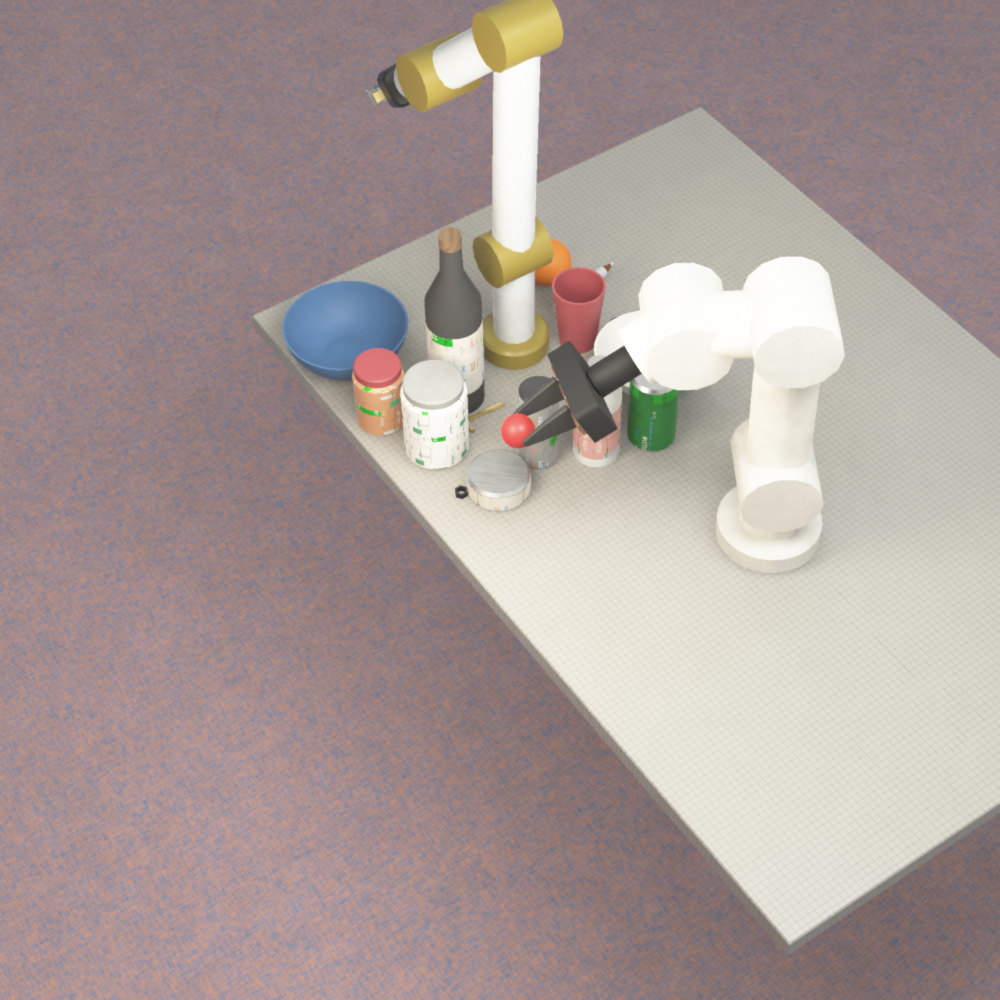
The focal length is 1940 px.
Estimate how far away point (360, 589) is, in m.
3.347
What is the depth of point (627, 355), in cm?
231.3
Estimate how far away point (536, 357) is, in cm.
272.3
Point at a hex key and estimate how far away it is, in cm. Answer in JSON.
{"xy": [483, 413], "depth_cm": 267.1}
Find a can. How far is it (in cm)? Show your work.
Pixel: (651, 415)
Edges: (628, 412), (676, 414)
Apparent span = sqrt((676 - 628)^2 + (414 - 412)^2) = 48 px
Physical span ≈ 6.4 cm
Distance = focal length * physical span / apparent span = 1940 * 6.4 / 48 = 258.7 cm
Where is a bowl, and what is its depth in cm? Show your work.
Pixel: (343, 326)
Edges: (293, 355), (396, 298)
Apparent span = sqrt((396 - 293)^2 + (355 - 298)^2) = 118 px
Physical span ≈ 16.8 cm
Distance = focal length * physical span / apparent span = 1940 * 16.8 / 118 = 276.2 cm
